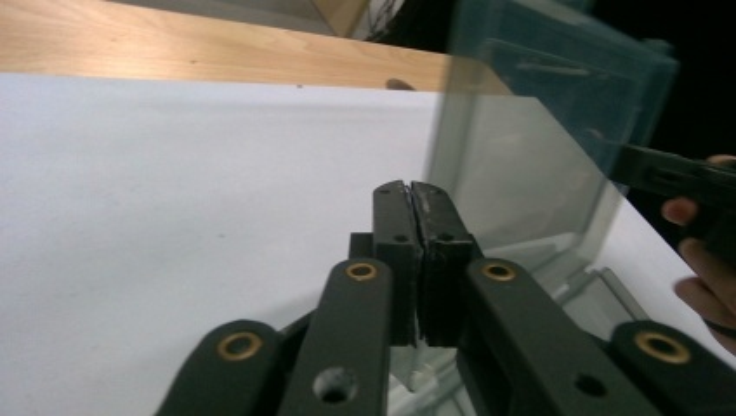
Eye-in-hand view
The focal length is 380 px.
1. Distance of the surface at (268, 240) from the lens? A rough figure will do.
approximately 19 centimetres
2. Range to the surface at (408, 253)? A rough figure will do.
approximately 8 centimetres
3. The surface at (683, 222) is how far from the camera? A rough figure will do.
approximately 25 centimetres
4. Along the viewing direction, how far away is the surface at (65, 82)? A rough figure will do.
approximately 18 centimetres
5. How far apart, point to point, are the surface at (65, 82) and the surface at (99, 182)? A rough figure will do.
approximately 6 centimetres
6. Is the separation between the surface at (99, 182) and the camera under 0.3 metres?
yep
